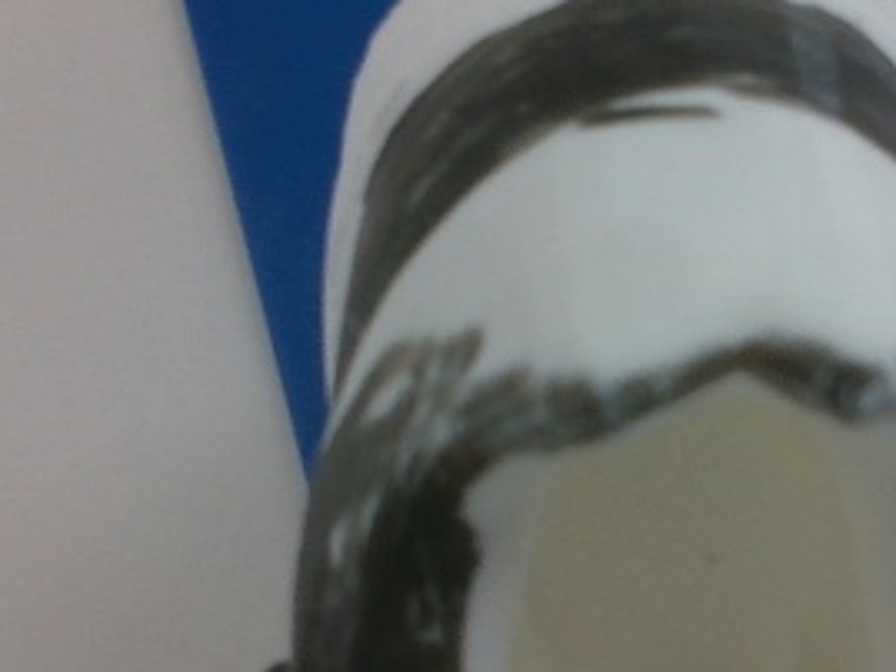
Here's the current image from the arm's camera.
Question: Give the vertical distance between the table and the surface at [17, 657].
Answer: Roughly 0.0 cm

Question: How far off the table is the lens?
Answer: Roughly 18.0 cm

